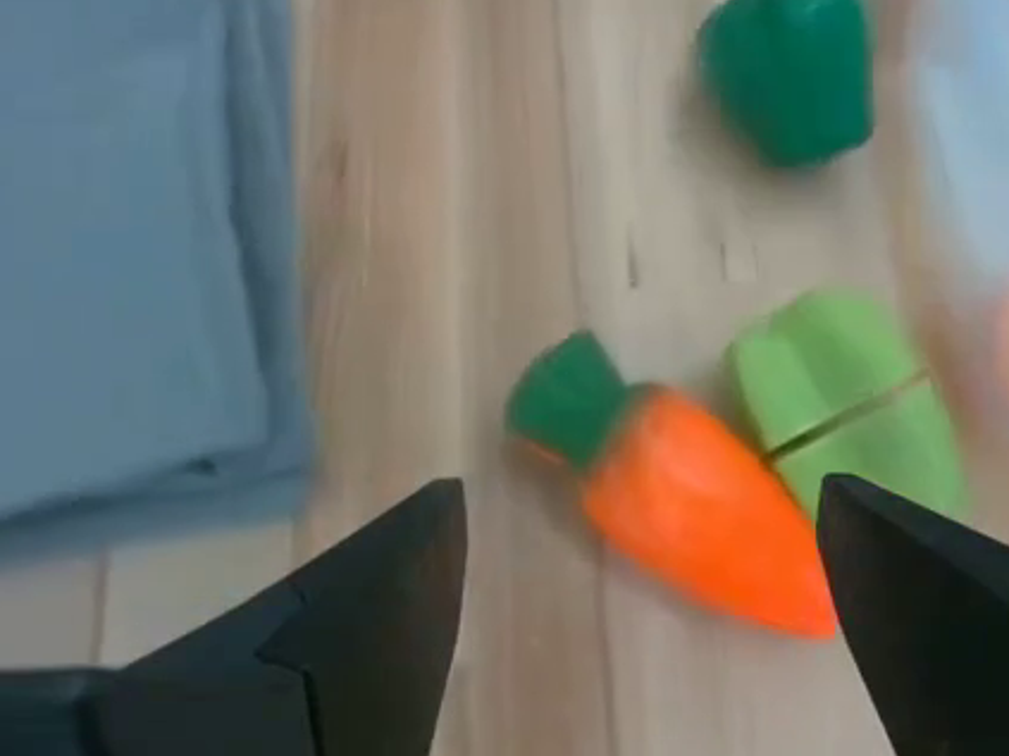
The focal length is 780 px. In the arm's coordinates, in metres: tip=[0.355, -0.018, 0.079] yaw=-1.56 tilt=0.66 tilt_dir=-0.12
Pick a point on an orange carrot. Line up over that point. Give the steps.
Orange carrot: at (692, 504)
Going straight down, the gripper lands at: (573, 547)
Gap right in the image ~ 0.023 m
Gap up in the image ~ 0.008 m
Image right, in the arm's axes = (cos(yaw), sin(yaw)) = (cos(-1.56), sin(-1.56)) = (0.011, -1.000)
Image up, in the arm's axes = (-sin(yaw), cos(yaw)) = (1.000, 0.011)
Move = gap right * image right + gap up * image up = 0.023 * (0.011, -1.000) + 0.008 * (1.000, 0.011) = (0.008, -0.023) m
New position = tip + move = (0.355, -0.018) + (0.008, -0.023) = (0.363, -0.041) m
Length of the move = sqrt(0.008**2 + (-0.023)**2) = 0.024 m
Lined up to begin with (within 0.02 m)? 0.024 >= 0.02, so no
